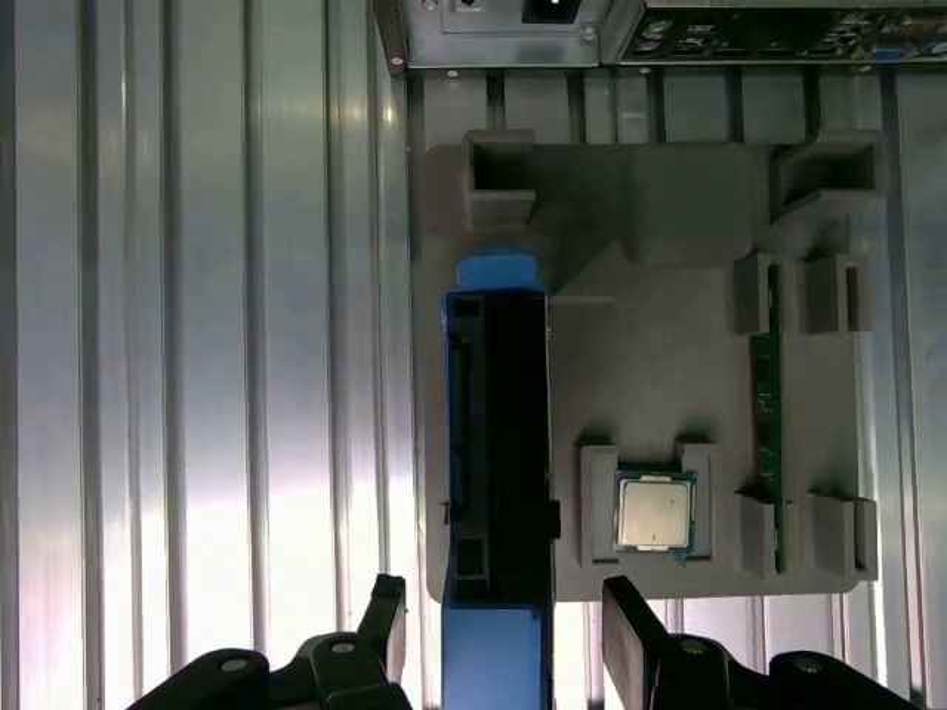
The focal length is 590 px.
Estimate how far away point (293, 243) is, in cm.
28.4
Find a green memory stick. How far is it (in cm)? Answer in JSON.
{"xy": [765, 414], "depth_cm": 26.5}
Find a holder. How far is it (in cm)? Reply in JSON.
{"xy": [651, 355], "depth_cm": 27.9}
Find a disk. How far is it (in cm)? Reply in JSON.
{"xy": [497, 429], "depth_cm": 12.7}
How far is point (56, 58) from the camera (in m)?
0.283
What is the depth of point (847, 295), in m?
0.263
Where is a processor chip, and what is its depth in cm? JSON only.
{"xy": [654, 514], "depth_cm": 26.4}
